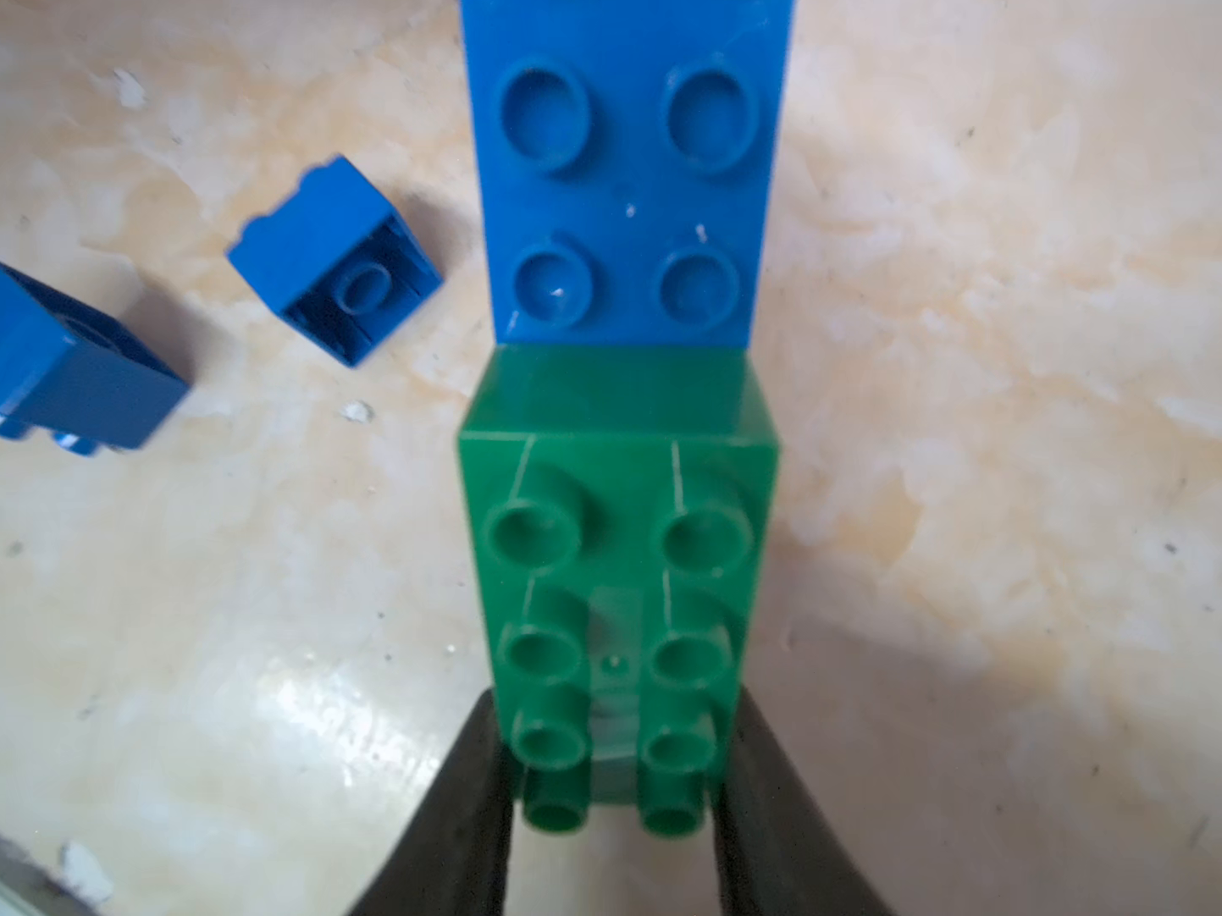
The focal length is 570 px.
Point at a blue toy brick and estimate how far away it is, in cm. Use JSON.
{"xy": [334, 263], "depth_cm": 11.7}
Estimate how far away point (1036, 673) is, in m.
0.119
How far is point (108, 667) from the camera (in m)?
0.127
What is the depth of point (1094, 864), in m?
0.109
